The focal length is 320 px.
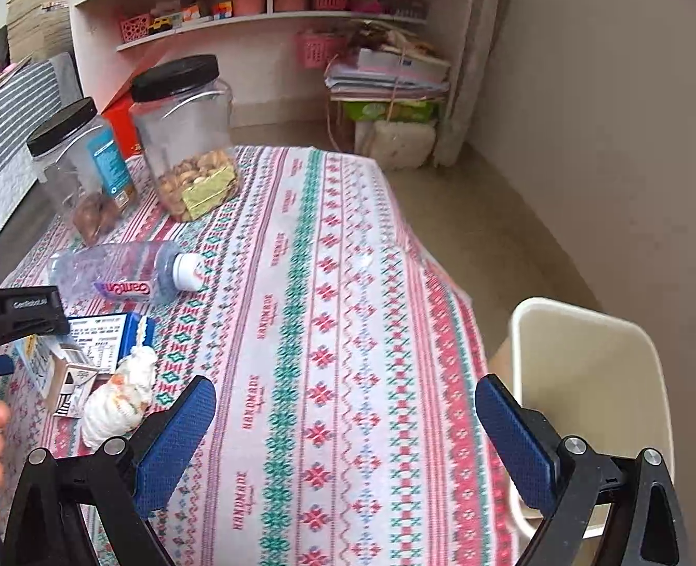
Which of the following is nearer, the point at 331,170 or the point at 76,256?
the point at 76,256

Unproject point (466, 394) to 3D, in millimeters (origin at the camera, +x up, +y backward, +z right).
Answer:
(-81, -213, 87)

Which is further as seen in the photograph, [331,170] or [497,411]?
[331,170]

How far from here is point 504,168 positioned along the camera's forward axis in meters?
0.76

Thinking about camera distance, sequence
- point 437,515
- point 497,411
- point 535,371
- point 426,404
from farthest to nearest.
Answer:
point 535,371
point 426,404
point 437,515
point 497,411

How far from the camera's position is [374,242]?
0.968 ft

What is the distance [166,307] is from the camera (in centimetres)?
25.0

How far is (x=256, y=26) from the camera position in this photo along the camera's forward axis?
2.564 feet

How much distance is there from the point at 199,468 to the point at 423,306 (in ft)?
0.70

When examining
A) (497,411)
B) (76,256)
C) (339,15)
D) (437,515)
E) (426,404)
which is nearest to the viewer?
(497,411)

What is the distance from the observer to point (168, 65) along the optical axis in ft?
0.75

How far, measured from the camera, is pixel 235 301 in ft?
0.85

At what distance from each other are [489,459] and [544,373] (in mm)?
210

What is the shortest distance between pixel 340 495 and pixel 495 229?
2.442 feet

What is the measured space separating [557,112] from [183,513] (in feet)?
2.86

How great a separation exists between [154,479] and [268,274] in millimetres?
224

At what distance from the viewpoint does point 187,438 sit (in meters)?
0.08

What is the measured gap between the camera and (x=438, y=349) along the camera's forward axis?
0.24 m

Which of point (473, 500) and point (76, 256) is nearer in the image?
point (473, 500)

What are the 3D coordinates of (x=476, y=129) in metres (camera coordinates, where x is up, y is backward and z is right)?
(0.466, -0.834, 0.386)

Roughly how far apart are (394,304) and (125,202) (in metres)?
0.33

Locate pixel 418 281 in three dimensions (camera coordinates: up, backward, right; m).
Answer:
(0.002, -0.279, 0.063)

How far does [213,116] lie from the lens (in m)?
0.26
